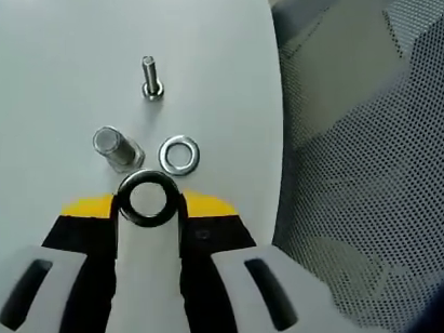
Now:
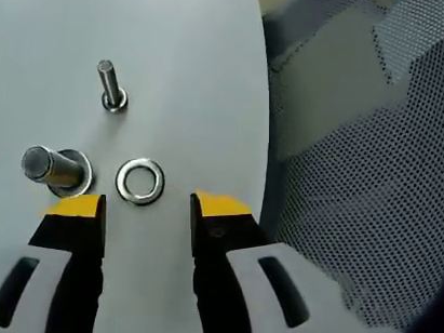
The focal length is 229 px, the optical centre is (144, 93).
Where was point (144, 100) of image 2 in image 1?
[176, 88]
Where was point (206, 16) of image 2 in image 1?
[222, 12]
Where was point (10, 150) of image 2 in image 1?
[61, 141]
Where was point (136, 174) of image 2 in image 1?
[175, 149]
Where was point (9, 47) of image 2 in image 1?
[48, 51]
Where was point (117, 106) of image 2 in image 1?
[155, 94]
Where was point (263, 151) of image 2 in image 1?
[279, 125]
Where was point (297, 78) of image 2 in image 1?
[306, 60]
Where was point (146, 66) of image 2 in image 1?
[175, 59]
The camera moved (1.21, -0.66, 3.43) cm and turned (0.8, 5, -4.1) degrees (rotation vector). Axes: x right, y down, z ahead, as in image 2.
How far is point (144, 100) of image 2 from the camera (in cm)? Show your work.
In image 1: (176, 88)
Lens distortion: small
Corrected for the turn = (176, 88) rotated by (-0.8, -5, 4.1) degrees = (156, 93)
Parallax in x = 156 - 144 = 12 px
Pixels from centre = 156 - 144 = 12 px
Depth = (focal length * move right - pixels from centre * move ahead) / parallax = (229 * 1.21 - 12 * 3.43) / 12 = (277.09 - 41.16) / 12 = 235.93 / 12 = 19.7 cm
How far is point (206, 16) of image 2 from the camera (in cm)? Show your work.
In image 1: (222, 12)
Lens distortion: too large to triangulate
Depth by eye ≈ 23.4 cm
